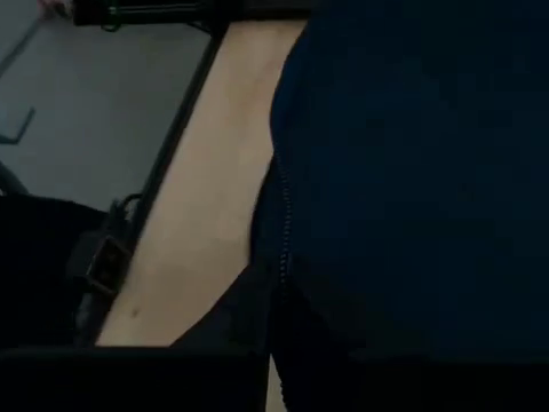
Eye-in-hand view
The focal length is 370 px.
Q: Please compare the spot at pixel (268, 274) and the spot at pixel (374, 332) and say which is nearer to the camera.
A: The spot at pixel (374, 332)
Q: Work out how far the spot at pixel (348, 345) is from the spot at pixel (159, 33). Measure in centimetres.
A: Around 228.4 cm
Q: How far away from the viewer does the spot at pixel (348, 345) sit, in centimetres?
A: Around 6.0 cm
Q: For this image, determine the depth of the spot at pixel (288, 46). Measure in centimetres.
A: Around 50.9 cm
